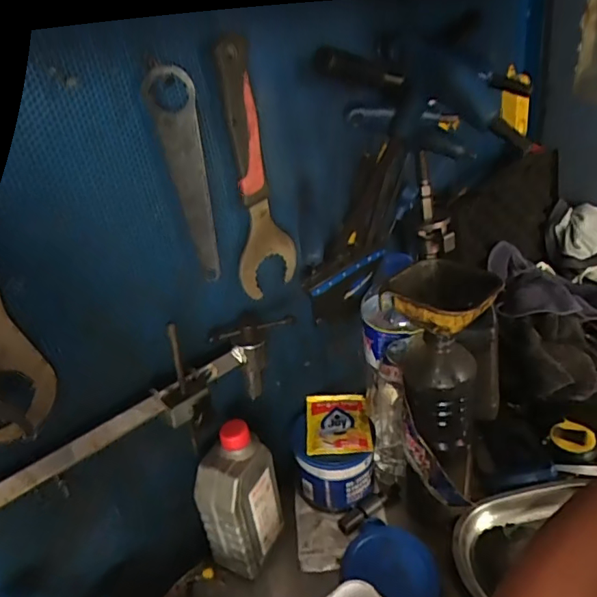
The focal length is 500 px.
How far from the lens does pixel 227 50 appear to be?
0.426 m

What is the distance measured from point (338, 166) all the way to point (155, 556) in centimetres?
47.1

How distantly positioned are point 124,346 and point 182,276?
8.6 cm

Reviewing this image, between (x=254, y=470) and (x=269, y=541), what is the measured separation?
11.7 cm

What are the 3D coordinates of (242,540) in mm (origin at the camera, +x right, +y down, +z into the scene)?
(-59, 255, 530)

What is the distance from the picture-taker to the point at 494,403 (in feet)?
2.286

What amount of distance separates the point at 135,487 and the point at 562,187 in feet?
2.688

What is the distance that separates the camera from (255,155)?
1.574ft

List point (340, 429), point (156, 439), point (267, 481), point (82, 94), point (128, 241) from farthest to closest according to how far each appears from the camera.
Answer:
1. point (340, 429)
2. point (267, 481)
3. point (156, 439)
4. point (128, 241)
5. point (82, 94)

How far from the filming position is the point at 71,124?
0.411m

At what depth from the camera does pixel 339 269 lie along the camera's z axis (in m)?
0.574

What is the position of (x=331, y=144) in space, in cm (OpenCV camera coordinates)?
(3.3, -15.6, 50.8)

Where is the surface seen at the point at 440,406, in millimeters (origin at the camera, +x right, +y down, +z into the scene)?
(144, 109, 505)

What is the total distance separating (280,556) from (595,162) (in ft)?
2.585

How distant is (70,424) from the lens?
1.463 feet

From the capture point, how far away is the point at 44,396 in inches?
16.06

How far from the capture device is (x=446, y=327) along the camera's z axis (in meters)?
0.446

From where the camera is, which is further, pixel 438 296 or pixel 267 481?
pixel 267 481

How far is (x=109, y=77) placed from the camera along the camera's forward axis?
391 mm

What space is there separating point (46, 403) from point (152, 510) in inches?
7.81

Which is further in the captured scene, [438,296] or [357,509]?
[357,509]

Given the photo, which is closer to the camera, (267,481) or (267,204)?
(267,204)

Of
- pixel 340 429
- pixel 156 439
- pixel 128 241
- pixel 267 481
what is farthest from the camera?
pixel 340 429
